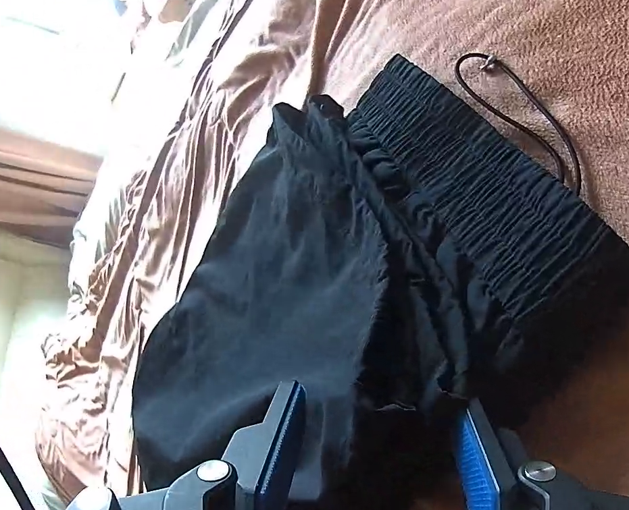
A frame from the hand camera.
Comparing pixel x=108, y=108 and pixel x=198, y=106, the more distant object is pixel x=108, y=108.
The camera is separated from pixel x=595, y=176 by 126 millimetres.
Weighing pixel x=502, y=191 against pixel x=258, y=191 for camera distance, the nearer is pixel x=502, y=191.
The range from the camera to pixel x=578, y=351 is 112 millimetres.
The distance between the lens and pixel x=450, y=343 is 124 millimetres.
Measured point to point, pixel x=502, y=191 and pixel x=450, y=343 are 56 millimetres apart.
